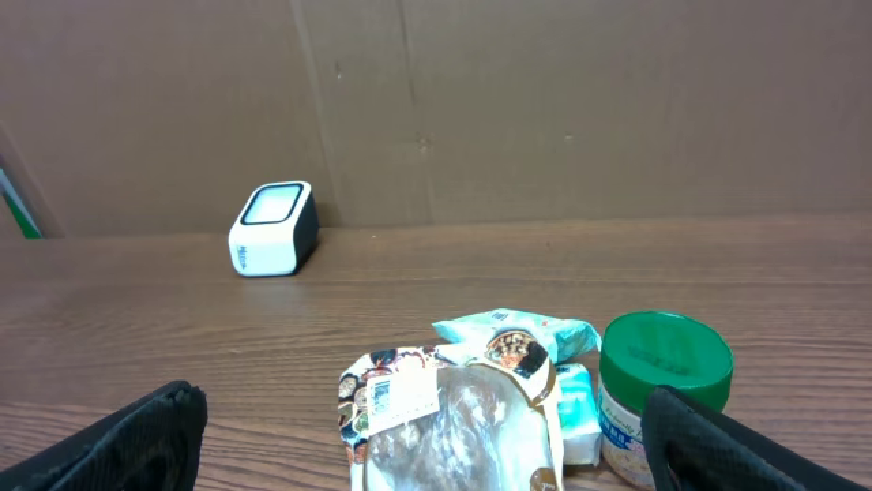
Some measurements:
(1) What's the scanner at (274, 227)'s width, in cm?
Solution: About 11.9cm
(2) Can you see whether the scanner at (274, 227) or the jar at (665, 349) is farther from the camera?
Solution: The scanner
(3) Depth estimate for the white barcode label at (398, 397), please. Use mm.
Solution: About 277mm
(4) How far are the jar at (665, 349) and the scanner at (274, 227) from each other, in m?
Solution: About 0.461m
